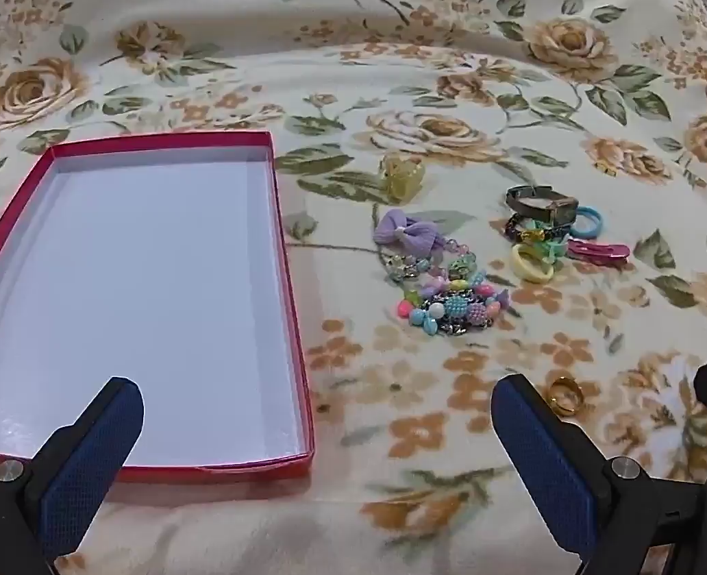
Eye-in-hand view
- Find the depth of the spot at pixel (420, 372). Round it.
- 22 cm
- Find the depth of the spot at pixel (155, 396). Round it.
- 20 cm
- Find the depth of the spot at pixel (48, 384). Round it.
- 19 cm
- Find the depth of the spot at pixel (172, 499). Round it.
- 16 cm
